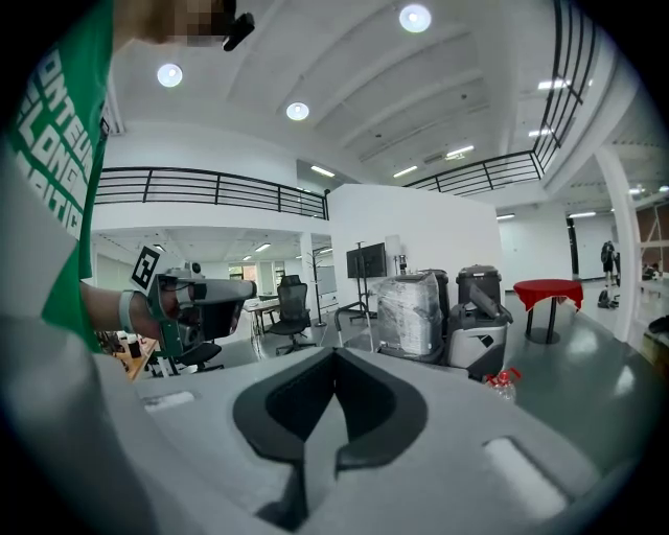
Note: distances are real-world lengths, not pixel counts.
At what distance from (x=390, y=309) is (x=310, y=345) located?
55.66 inches

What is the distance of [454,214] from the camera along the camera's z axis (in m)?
2.37

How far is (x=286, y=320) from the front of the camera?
2357 millimetres

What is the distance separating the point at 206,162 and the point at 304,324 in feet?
13.31

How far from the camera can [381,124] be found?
14.298ft

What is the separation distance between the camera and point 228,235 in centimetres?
378.7

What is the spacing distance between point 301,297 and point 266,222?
1.99 metres

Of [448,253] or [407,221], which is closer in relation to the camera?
[448,253]

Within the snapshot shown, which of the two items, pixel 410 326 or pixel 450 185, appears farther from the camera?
pixel 450 185

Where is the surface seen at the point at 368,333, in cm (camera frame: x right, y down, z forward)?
(35.4, 71.1, 165.7)

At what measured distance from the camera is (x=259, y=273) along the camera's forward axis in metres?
7.88

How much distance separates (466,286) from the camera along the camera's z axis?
5.622ft

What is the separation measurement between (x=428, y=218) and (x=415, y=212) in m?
0.29

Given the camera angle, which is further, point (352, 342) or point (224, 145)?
point (224, 145)

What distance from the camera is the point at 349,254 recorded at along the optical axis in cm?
383.2

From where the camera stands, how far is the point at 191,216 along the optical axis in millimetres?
2240

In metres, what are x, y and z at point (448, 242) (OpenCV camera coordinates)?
(2.022, -0.475, 2.482)
